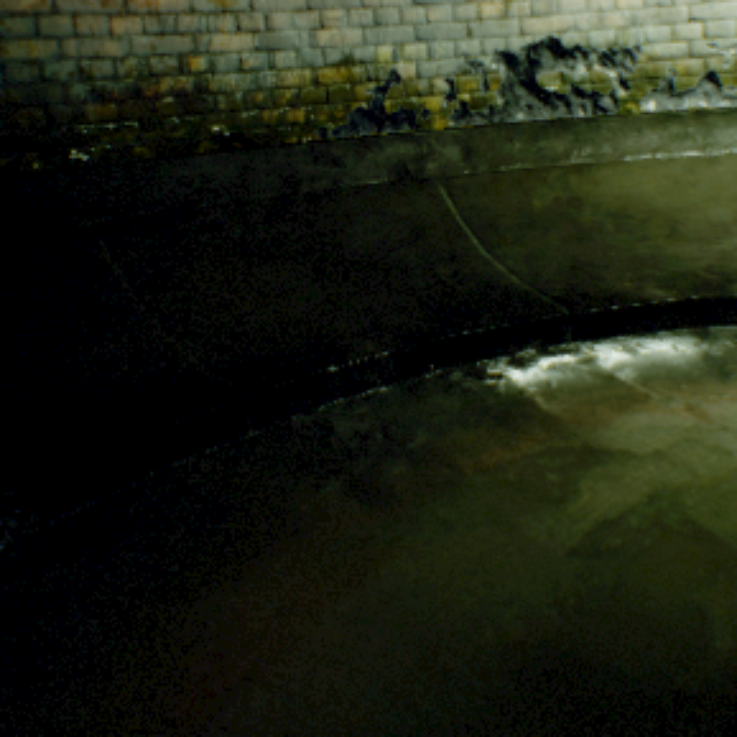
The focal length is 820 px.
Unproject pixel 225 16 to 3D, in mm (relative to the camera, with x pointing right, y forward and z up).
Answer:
(-670, 3576, 1640)

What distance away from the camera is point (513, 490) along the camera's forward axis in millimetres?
2017

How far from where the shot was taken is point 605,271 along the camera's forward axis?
3326 mm

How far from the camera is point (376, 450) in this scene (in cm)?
228

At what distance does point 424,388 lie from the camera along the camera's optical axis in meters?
2.67

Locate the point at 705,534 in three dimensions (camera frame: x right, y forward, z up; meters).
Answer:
(0.70, 1.79, -0.33)

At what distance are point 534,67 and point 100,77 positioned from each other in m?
2.21

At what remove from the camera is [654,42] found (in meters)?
4.07

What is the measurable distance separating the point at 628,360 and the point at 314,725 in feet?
5.81

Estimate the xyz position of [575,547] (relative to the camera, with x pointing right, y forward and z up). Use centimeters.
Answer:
(42, 178, -35)

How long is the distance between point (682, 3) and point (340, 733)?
395 cm

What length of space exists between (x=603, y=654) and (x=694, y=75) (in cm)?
356

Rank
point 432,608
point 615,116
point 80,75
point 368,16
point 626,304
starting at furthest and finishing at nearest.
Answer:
point 615,116 → point 368,16 → point 80,75 → point 626,304 → point 432,608

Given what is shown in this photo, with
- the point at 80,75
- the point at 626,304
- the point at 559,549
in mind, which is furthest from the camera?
the point at 80,75

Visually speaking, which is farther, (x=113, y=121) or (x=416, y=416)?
(x=113, y=121)

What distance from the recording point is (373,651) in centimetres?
154

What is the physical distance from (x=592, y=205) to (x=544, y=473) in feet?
7.15

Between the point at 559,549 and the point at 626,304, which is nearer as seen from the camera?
the point at 559,549

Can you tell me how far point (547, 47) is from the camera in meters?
4.09

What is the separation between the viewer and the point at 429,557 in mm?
1788

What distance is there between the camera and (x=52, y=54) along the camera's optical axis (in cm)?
319

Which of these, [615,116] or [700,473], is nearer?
[700,473]

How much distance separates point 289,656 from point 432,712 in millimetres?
280
